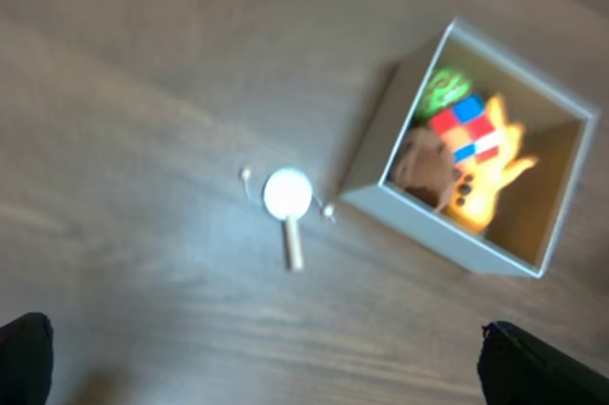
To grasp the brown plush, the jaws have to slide right.
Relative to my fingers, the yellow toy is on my right.
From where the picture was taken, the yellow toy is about 18.8 inches away.
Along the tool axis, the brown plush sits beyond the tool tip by 11.9 inches.
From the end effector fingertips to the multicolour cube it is 16.6 inches.
